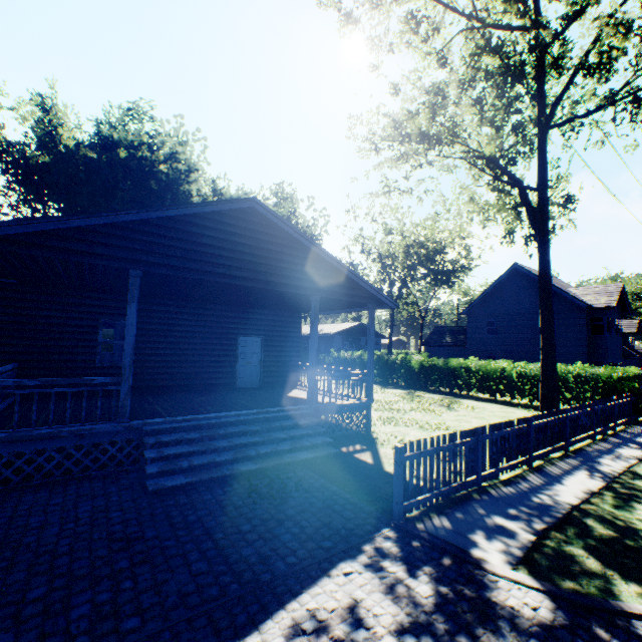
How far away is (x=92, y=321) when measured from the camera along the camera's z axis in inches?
428

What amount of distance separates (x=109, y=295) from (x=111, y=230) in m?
5.08

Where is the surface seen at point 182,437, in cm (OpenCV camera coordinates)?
(-308, 259, 711)

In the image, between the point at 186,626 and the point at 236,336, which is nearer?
the point at 186,626

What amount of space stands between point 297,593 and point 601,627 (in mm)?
3279

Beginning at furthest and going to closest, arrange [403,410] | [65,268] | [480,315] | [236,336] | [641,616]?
[480,315]
[403,410]
[236,336]
[65,268]
[641,616]

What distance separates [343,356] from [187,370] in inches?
788

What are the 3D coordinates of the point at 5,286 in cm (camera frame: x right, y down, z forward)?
(-950, -104, 966)

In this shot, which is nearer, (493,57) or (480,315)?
(493,57)

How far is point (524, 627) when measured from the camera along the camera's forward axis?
11.1 ft

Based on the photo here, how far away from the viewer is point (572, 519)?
5.54m

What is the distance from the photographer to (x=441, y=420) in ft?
43.6

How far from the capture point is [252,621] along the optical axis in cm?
337

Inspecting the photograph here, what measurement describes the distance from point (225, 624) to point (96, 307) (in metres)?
10.7

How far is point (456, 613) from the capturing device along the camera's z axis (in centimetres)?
351

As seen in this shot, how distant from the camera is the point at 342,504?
5973 millimetres

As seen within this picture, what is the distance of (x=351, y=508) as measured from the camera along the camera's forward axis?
5.84 m

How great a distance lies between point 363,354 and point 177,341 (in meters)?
18.9

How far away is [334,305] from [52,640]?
10.5m

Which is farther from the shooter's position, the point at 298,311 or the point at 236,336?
the point at 298,311

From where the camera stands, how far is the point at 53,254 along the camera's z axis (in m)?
6.46

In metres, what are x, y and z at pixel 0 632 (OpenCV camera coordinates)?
(-3.15, 3.06, 3.16)

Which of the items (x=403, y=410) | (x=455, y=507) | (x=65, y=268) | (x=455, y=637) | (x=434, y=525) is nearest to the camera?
(x=455, y=637)
